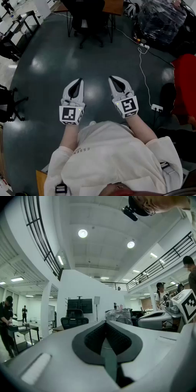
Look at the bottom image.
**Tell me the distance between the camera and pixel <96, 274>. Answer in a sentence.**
The estimated depth of pixel <96, 274> from the camera is 26.1 ft.

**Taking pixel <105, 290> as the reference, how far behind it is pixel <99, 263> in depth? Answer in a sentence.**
The distance from the camera to pixel <99, 263> minus the distance to pixel <105, 290> comes out to 9.0 ft.

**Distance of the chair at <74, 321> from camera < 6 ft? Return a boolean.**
true

